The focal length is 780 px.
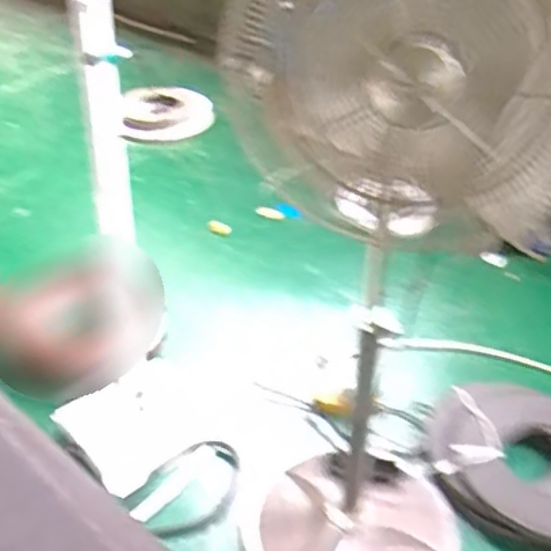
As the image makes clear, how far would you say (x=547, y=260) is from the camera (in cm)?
239.5

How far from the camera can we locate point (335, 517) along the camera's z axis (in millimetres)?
1574

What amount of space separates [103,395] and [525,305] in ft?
4.110

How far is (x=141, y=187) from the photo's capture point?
252.4cm

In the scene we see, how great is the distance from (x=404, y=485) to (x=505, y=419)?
0.289 m

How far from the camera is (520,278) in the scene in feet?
7.809

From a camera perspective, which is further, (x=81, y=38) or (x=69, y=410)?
(x=69, y=410)

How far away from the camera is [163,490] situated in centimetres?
168.8

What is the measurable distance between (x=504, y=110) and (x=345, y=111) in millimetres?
205

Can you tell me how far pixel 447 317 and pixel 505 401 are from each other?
561 millimetres

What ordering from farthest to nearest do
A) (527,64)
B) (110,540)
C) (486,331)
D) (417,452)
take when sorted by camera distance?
(486,331)
(417,452)
(527,64)
(110,540)

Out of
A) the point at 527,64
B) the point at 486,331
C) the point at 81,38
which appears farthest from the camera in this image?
the point at 486,331

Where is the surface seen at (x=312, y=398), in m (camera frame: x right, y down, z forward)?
(0.090, 0.306, 1.971)

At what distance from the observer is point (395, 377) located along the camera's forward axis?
6.476 feet

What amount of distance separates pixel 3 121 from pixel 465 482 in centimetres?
200.6

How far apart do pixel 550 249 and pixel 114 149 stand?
1410 mm

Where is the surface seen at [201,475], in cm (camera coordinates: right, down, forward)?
(-16.3, 43.3, 171.2)

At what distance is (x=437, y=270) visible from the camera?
7.937ft

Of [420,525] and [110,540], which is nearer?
[110,540]

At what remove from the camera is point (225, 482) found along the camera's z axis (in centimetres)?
169.8

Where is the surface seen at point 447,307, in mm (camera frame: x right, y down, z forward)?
(509, 94, 2344)

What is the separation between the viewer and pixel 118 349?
1.963 m

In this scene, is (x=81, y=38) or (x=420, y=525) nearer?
(x=81, y=38)
